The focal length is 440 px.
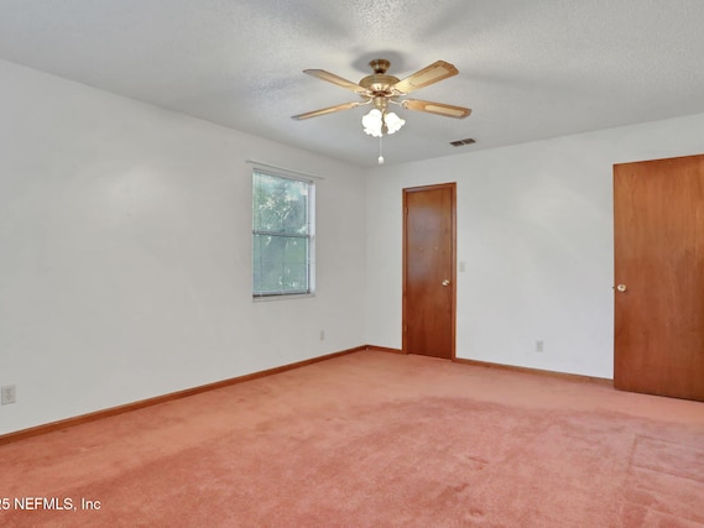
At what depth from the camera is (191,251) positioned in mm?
3920

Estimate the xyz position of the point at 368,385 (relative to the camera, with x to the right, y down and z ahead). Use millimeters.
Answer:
(156, 1158, 4166)

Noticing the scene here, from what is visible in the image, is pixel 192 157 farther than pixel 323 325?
No

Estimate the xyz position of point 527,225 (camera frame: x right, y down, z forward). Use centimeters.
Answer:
(189, -41, 466)

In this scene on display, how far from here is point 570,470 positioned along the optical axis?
240cm

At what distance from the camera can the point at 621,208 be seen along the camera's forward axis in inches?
154

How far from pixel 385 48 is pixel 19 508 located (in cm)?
304

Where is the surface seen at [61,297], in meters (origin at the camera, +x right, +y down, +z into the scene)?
(-2.04, 0.23, 3.10)

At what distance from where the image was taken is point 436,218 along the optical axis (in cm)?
537

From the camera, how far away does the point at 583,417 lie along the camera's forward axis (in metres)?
3.24

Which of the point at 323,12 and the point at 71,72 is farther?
the point at 71,72

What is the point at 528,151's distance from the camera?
463 cm

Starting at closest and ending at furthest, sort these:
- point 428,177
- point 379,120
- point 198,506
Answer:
point 198,506
point 379,120
point 428,177

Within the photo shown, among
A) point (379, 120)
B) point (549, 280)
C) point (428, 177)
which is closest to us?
point (379, 120)

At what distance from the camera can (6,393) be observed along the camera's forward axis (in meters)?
2.84

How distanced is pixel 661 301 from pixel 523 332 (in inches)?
51.5

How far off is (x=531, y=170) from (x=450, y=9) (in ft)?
9.28

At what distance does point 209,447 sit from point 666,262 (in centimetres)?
392

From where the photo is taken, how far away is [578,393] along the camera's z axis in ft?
12.6

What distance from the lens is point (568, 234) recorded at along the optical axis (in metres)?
4.38

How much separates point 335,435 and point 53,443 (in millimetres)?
1800

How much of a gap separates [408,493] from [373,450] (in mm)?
530

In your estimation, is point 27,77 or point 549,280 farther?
point 549,280
